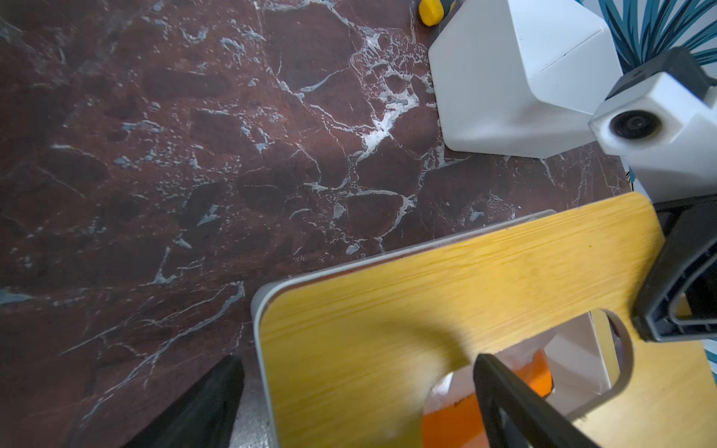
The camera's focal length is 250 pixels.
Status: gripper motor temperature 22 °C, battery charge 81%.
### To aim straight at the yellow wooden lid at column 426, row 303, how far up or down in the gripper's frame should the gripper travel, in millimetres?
17 millimetres up

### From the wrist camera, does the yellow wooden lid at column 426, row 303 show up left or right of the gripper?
right

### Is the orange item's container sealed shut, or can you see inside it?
Partly open; the inside is visible

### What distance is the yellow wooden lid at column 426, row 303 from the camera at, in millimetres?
99 millimetres

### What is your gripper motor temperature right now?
My gripper motor temperature is 22 °C.

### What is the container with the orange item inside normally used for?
Storing things

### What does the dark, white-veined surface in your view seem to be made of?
Marble or similar stone

